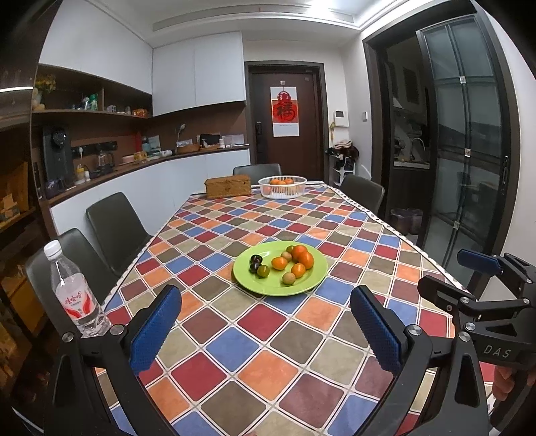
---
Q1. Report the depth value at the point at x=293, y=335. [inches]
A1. ~12.4 in.

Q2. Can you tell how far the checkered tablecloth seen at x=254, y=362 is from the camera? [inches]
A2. ~10.5 in.

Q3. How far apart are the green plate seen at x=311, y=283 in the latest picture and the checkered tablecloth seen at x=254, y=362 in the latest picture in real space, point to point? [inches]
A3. ~8.0 in.

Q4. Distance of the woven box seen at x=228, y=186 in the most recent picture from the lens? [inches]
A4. ~43.8 in.

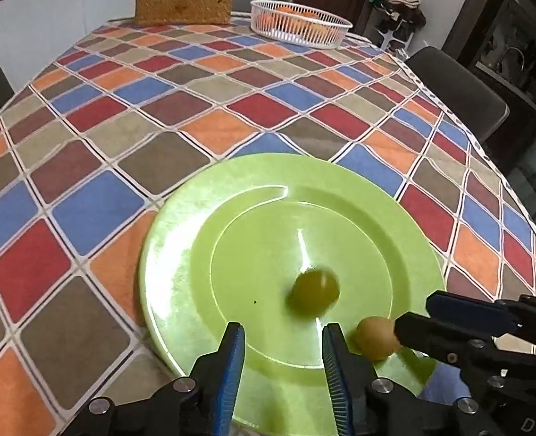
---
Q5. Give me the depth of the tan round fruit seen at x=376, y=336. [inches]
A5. ~6.1 in.

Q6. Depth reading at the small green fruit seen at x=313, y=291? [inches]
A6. ~6.7 in.

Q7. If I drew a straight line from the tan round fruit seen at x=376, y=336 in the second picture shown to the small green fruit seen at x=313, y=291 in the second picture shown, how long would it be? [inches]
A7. ~1.9 in.

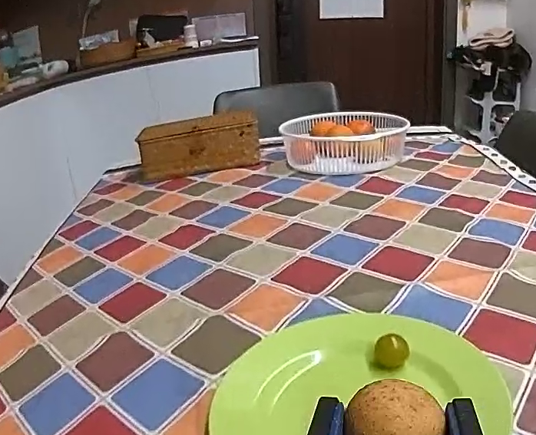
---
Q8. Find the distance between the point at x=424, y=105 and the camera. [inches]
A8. ~97.1 in.

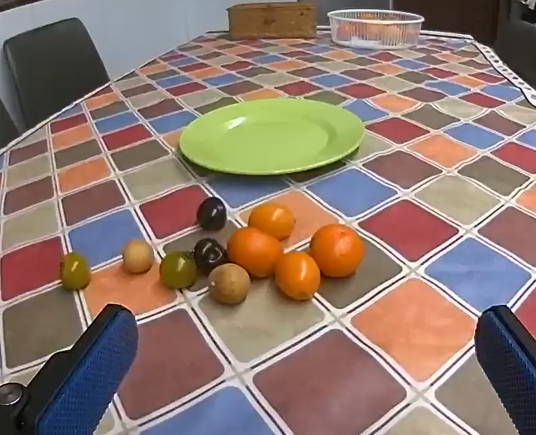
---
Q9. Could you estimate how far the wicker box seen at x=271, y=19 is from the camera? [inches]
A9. ~42.4 in.

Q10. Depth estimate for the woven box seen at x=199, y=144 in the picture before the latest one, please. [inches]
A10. ~38.2 in.

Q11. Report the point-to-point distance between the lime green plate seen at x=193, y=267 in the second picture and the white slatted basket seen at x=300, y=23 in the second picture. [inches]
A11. ~24.4 in.

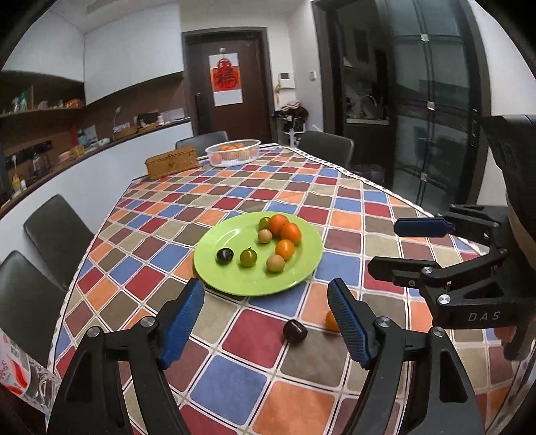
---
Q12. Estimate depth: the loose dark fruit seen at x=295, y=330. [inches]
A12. ~8.3 in.

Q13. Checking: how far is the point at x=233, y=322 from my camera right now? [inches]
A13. ~9.8 in.

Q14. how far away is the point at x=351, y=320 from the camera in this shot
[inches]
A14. ~3.1 in.

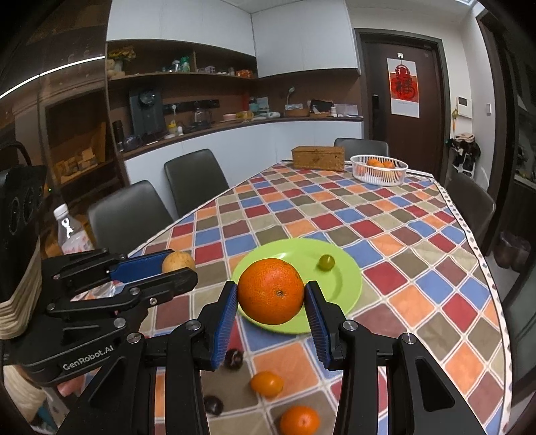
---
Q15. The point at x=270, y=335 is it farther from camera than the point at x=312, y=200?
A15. No.

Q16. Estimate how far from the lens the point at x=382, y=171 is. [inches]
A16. ~27.8 in.

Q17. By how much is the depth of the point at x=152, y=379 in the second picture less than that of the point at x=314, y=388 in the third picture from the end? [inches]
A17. 3.4 in.

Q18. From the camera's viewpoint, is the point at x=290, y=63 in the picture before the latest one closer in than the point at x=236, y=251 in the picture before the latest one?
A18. No.

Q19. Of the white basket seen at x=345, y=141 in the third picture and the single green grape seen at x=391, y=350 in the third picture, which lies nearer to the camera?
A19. The single green grape.

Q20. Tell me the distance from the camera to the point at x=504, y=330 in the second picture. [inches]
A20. ~4.4 in.

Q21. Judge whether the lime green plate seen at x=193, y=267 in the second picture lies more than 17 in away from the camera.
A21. No.

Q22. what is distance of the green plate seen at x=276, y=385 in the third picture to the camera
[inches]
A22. ~14.2 in.

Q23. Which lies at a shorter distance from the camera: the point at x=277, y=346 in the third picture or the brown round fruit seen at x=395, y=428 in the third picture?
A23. The brown round fruit seen at x=395, y=428 in the third picture.

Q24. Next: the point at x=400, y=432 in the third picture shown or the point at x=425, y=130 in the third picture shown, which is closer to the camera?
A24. The point at x=400, y=432 in the third picture shown.

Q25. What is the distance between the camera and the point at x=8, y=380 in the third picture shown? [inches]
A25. ~16.9 in.

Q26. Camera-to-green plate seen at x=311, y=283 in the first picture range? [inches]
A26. ~16.1 in.

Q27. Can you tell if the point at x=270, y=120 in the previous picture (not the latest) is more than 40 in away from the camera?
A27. Yes.

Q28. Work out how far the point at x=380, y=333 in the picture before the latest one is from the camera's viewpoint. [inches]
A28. ~2.6 in.

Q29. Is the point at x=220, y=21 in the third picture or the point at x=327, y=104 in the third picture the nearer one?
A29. The point at x=327, y=104 in the third picture.

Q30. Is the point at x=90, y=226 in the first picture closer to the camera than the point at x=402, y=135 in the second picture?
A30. No.

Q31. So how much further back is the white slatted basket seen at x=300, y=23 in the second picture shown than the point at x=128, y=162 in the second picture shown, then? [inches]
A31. ~12.1 in.

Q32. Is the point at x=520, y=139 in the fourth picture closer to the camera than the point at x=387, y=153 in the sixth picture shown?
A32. Yes.

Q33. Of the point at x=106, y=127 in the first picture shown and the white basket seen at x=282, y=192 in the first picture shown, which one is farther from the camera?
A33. The point at x=106, y=127 in the first picture shown.

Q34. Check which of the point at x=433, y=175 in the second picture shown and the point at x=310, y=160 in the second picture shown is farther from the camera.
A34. The point at x=433, y=175 in the second picture shown.

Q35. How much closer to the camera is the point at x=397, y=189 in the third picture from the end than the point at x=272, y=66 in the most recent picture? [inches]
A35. 47.3 in.

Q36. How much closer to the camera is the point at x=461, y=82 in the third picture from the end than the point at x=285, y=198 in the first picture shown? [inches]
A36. 13.3 in.

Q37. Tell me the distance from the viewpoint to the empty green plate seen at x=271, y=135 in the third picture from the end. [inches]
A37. ~20.0 in.

